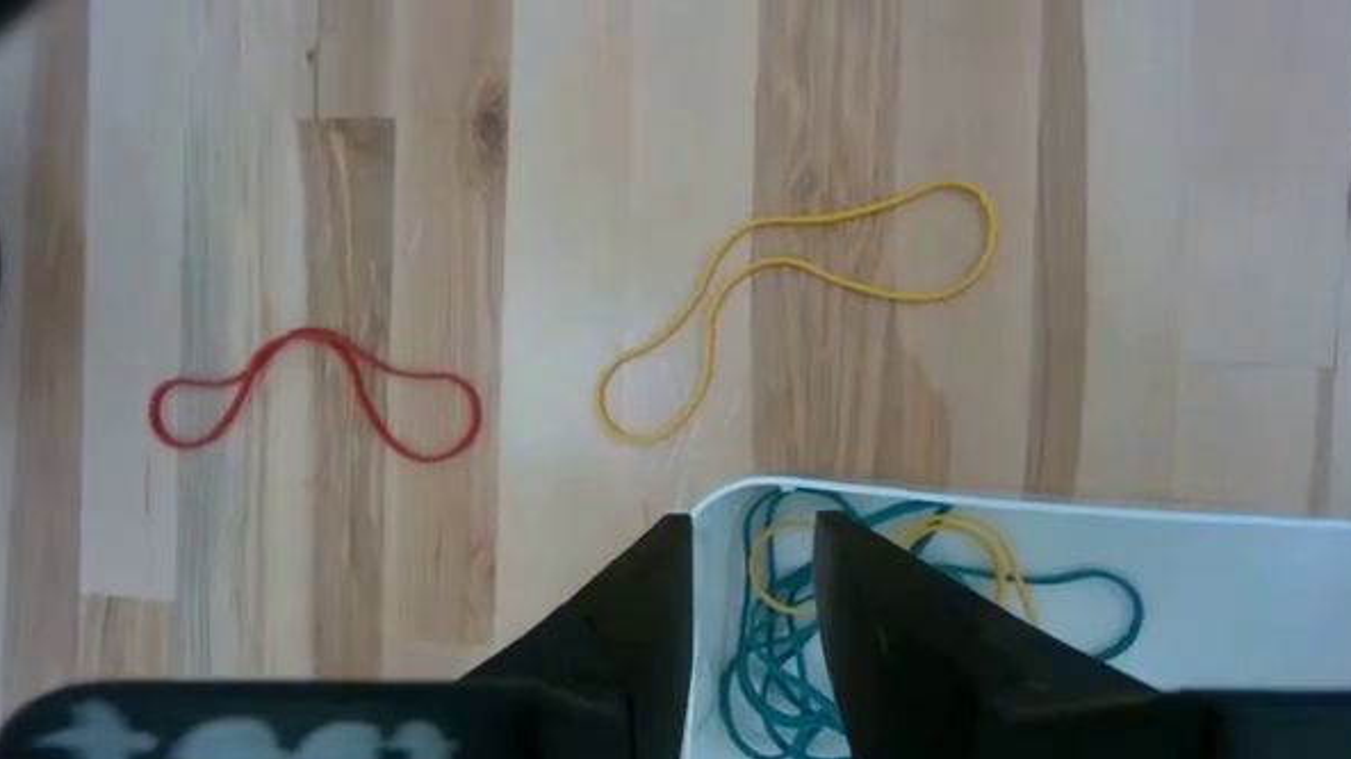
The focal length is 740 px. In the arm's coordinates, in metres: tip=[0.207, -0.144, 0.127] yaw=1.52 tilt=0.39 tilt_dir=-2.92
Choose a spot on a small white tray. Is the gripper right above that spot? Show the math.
Small white tray: at (1276, 593)
Going straight down, the gripper lands at: (769, 487)
Gap right in the picture ≈ 0.154 m
Gap up in the picture ≈ -0.031 m
Picture right, in the arm's axes = (cos(yaw), sin(yaw)) = (cos(1.52), sin(1.52)) = (0.051, 0.999)
Picture up, in the arm's axes = (-sin(yaw), cos(yaw)) = (-0.999, 0.051)
Move = gap right × picture right + gap up × picture up = 0.154 × (0.051, 0.999) + (-0.031) × (-0.999, 0.051) = (0.039, 0.152) m
Target = tip + move = (0.207, -0.144) + (0.039, 0.152) = (0.246, 0.008) m
Distance to move = √(0.039² + 0.152²) = 0.157 m
Lined up (within 0.02 m)? 0.157 ≥ 0.02, so no
